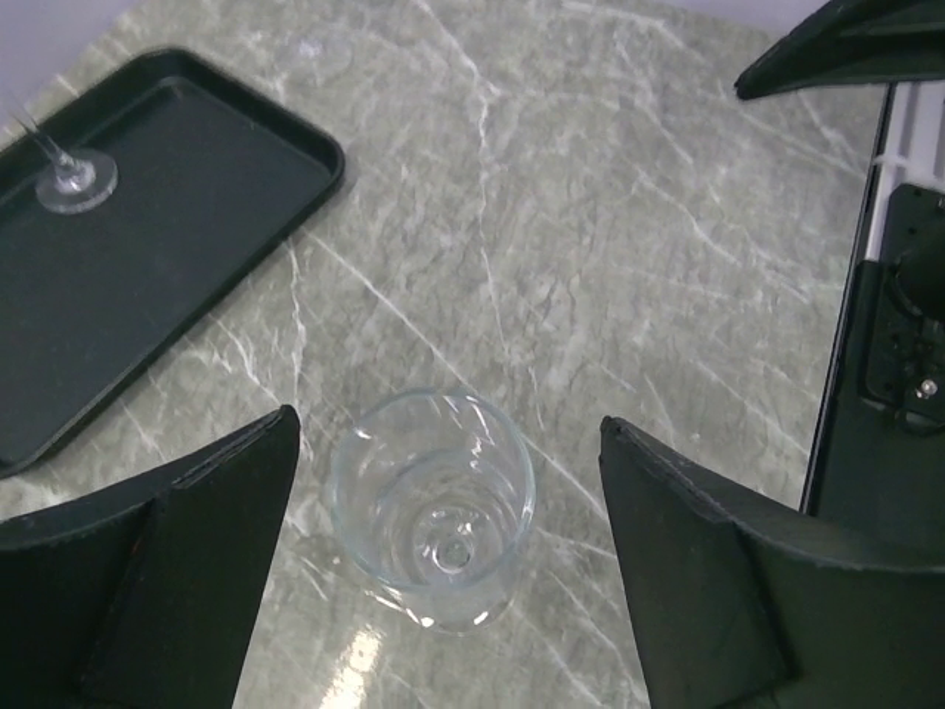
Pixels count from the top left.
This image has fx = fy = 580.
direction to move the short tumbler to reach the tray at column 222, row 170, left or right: left
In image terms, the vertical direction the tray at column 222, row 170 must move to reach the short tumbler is down.
